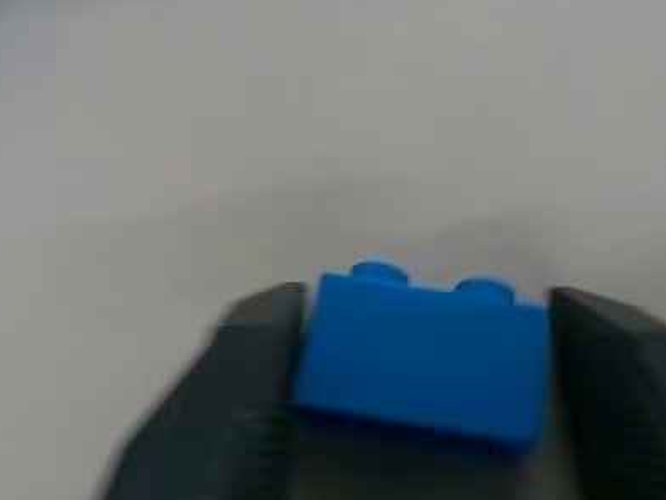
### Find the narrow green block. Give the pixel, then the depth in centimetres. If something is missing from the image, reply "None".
None

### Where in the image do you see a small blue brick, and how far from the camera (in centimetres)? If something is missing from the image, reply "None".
<423, 360>, 8.8 cm

